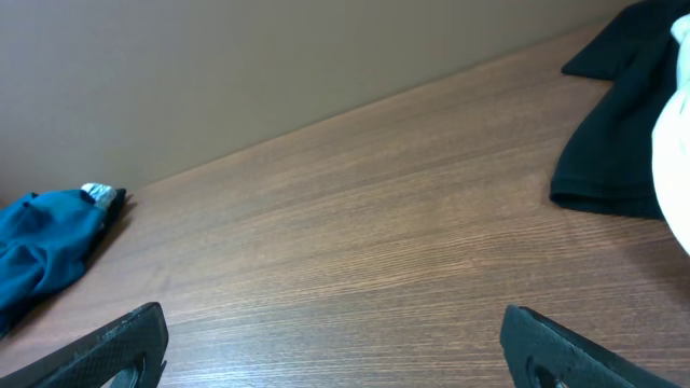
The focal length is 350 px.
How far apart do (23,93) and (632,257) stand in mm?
908

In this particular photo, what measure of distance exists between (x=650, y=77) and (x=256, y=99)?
0.529 metres

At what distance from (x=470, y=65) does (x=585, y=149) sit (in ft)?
0.956

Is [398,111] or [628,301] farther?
[398,111]

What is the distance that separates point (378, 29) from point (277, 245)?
13.80 inches

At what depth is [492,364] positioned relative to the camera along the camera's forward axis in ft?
0.711

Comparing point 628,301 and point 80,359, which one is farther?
point 628,301

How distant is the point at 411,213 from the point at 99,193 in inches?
24.24

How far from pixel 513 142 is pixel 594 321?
208 mm

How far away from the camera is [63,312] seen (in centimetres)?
49.2

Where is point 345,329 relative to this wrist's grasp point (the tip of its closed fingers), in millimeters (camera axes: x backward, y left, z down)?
(-185, -3, 74)

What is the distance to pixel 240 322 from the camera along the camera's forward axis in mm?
333

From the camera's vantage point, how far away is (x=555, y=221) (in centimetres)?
27.6

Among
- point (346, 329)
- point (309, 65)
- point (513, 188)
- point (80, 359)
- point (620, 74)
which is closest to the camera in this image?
point (80, 359)

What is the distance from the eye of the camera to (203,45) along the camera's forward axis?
0.554m

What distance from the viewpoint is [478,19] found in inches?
19.78

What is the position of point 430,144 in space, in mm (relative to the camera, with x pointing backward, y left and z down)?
(-430, -110, -59)

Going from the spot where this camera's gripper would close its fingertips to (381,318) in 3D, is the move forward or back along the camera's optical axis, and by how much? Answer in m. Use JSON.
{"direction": "forward", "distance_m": 0.180}

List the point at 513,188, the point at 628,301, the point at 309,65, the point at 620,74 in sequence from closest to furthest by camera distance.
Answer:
the point at 628,301 < the point at 513,188 < the point at 620,74 < the point at 309,65

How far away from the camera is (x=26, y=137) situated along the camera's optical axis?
706mm

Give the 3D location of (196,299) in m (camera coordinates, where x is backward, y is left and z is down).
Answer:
(-0.388, 0.162, 0.118)

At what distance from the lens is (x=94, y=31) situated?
21.67 inches

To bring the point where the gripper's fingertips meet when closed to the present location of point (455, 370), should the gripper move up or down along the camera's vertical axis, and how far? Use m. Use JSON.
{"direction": "down", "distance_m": 0.079}

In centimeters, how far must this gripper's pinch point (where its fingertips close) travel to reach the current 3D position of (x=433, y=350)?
17.3

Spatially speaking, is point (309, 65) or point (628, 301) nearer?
point (628, 301)

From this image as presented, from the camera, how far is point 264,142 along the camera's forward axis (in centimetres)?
66.7

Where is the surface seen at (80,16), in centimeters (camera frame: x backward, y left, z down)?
(-53.6, 40.5, -27.4)
